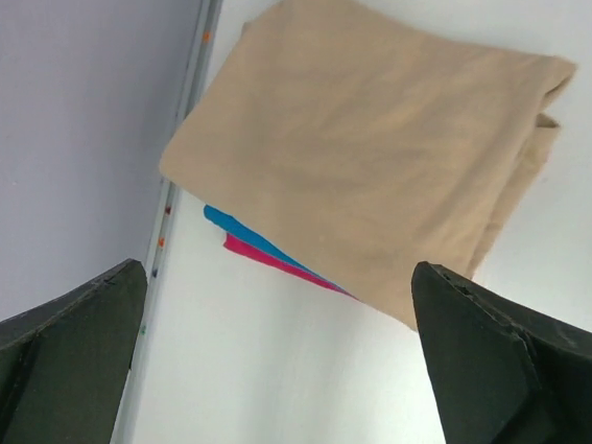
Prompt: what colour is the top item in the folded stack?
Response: The top item is tan.

Prompt: Give me the depth of the folded blue t-shirt seen at (254,237).
Response: About 405 millimeters.

Prompt: Judging from the image, how far is the point at (308,60) from the folded tan t-shirt seen at (363,162)?
Response: roughly 109 millimeters

Prompt: What's the depth to the point at (447,299)?
Response: Looks like 117 millimeters.

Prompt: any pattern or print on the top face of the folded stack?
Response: no, plain

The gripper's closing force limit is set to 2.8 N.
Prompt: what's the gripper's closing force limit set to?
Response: 2.8 N

Prompt: Let me know the depth of the folded tan t-shirt seen at (363,162).
Response: The depth is 371 millimeters.

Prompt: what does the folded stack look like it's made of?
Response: soft fabric

